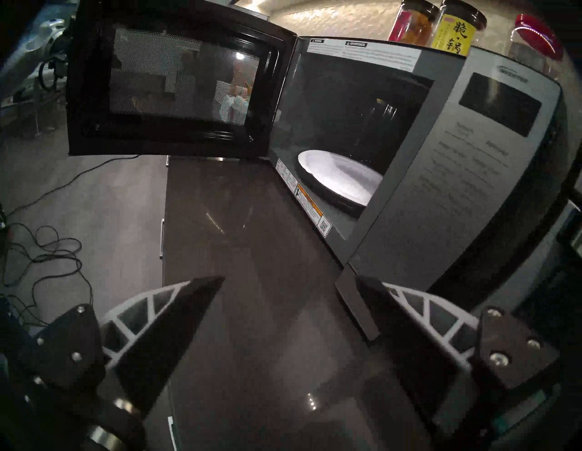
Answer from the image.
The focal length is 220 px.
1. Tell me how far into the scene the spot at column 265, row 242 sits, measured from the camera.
About 0.336m.
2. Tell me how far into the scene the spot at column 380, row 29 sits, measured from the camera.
About 0.655m.
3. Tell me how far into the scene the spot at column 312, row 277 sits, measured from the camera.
About 0.307m.
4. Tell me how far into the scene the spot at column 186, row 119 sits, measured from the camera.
About 0.433m.
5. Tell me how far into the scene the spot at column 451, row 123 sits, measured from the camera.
About 0.160m.
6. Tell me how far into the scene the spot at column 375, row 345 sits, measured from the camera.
About 0.246m.
